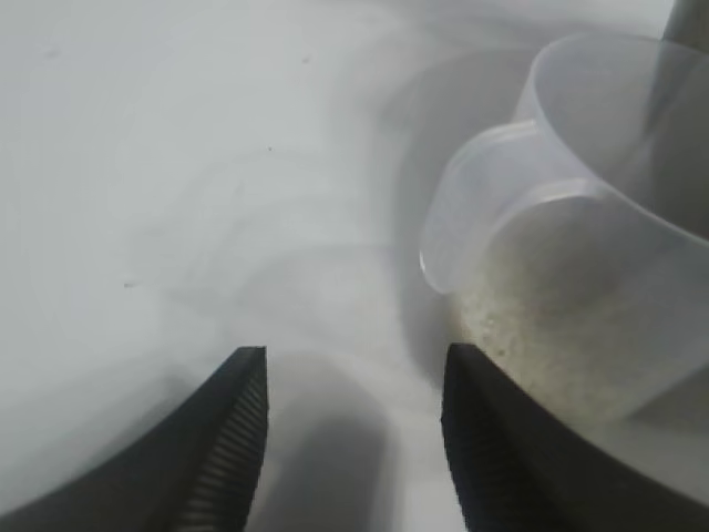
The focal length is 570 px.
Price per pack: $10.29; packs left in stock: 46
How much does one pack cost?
$10.29

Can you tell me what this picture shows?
Two dark gripper fingers reach over a pale surface, with a cloudy, see-through container at the right.

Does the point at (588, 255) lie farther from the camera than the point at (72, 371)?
No

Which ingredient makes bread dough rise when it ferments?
Yeast

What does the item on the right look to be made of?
Translucent plastic

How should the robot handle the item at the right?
Grip it gently by a wall and keep it steady, so that it doesn't get squashed or spill anything it may hold.

